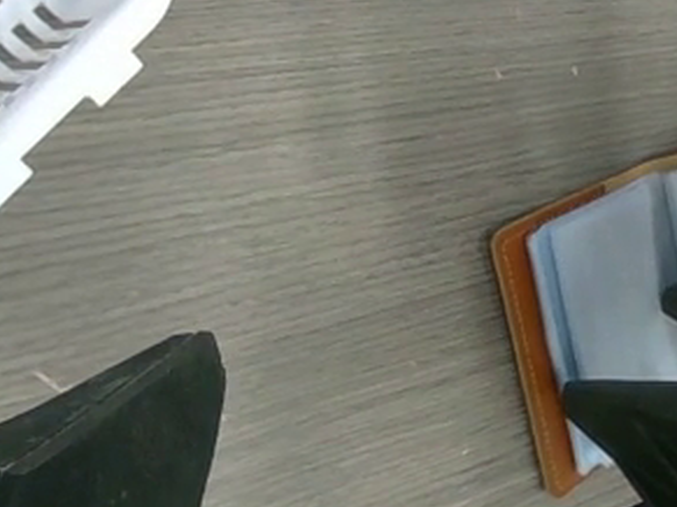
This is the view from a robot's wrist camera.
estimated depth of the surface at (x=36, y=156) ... 27.4 cm
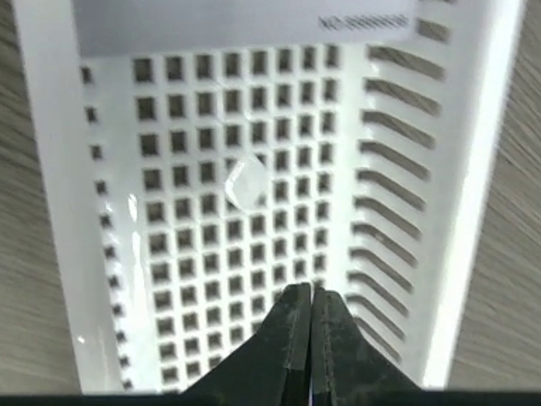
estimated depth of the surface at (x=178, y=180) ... 16.8 cm
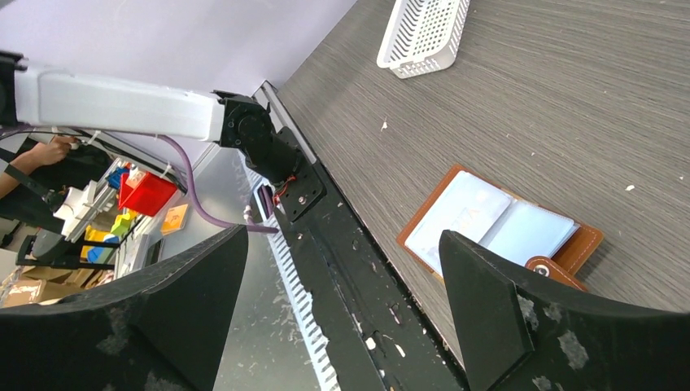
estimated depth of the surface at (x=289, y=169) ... 52.0 cm
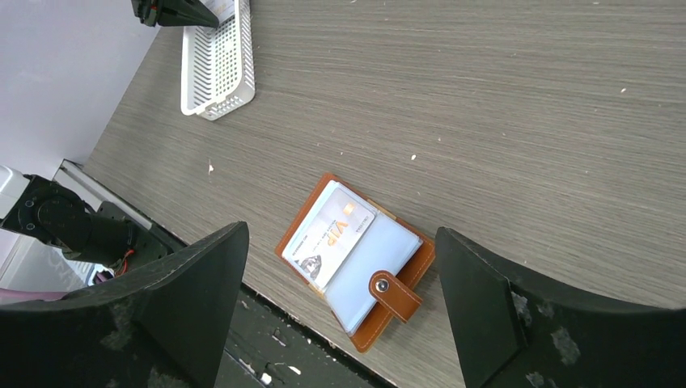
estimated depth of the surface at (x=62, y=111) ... 63.2 cm
